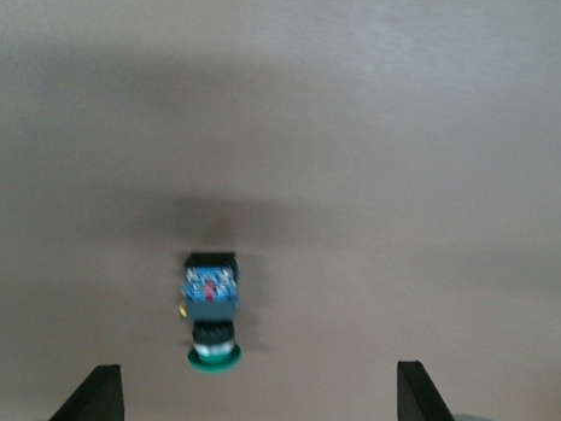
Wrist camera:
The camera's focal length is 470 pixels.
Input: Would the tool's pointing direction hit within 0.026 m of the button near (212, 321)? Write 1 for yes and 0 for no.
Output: 0
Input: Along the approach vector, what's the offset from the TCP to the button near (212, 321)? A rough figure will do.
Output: approx. 14 cm
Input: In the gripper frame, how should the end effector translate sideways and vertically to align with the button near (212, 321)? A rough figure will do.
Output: 4 cm left and 4 cm down
